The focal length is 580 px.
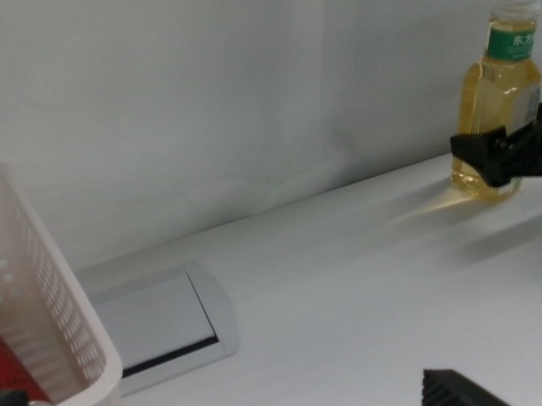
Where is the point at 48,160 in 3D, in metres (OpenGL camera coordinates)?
(-0.183, 0.035, -0.478)

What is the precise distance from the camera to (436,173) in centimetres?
62.9

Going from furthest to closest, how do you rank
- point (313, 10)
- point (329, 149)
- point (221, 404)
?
point (329, 149) → point (313, 10) → point (221, 404)

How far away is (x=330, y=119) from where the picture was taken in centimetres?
57.9

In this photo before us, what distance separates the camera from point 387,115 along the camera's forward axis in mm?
613

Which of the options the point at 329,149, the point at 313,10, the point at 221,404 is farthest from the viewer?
the point at 329,149

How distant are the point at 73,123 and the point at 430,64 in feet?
1.16

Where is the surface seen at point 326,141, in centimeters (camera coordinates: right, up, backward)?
(5.6, 6.2, -59.3)

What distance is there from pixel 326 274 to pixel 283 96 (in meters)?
0.17

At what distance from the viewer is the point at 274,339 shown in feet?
1.58

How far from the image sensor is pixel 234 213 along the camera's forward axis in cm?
59.2

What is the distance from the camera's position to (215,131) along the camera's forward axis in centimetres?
52.8

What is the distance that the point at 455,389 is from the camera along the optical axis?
104mm

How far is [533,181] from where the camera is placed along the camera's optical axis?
59.6cm

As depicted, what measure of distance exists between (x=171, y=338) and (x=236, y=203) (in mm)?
157

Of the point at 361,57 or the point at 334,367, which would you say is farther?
the point at 361,57

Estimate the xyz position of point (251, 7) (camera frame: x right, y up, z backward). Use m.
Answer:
(-0.016, 0.158, -0.471)

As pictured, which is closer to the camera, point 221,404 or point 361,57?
point 221,404

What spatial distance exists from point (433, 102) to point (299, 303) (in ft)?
0.90

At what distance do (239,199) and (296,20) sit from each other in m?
0.18

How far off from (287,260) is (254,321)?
3.23 inches

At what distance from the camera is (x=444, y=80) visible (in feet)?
2.04
